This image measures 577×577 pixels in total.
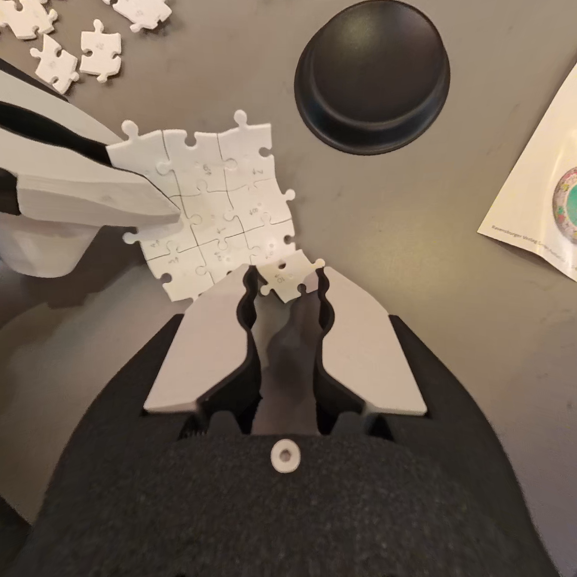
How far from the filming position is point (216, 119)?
156 millimetres

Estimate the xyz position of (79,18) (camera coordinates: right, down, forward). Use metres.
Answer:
(-0.144, -0.186, 0.167)

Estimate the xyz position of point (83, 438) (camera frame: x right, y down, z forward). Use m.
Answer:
(-0.047, 0.034, 0.055)

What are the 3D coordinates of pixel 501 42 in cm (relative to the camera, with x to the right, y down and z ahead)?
(12.5, -14.5, 14.2)

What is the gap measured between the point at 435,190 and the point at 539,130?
6.4 centimetres

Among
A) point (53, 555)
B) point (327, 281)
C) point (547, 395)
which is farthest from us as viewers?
point (547, 395)

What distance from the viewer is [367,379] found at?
0.069 metres

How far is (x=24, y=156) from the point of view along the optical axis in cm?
7.8

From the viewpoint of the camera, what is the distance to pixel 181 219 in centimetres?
13.1

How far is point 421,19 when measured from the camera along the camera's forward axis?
0.439ft

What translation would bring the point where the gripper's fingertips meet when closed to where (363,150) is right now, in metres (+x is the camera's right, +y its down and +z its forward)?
(0.046, -0.072, 0.002)

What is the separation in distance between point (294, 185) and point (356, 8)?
0.102 m

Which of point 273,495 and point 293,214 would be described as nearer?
point 273,495

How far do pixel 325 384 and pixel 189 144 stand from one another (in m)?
0.166

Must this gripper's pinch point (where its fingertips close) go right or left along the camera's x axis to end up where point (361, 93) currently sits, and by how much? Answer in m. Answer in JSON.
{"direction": "right", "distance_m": 0.041}

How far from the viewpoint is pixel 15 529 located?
0.501 feet

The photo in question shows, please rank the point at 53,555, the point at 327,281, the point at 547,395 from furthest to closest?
the point at 547,395 > the point at 327,281 > the point at 53,555

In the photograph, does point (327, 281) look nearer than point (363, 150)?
Yes

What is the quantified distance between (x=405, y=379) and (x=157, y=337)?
7.9 cm

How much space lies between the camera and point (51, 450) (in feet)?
0.515

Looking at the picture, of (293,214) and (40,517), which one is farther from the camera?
(293,214)

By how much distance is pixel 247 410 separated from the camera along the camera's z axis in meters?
0.147

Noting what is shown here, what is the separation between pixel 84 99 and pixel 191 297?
0.157 m

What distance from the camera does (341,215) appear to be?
147 millimetres

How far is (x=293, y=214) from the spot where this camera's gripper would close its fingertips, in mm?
37

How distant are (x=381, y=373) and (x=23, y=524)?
24.9cm

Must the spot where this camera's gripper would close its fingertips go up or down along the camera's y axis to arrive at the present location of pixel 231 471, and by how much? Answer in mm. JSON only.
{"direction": "down", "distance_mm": 46}
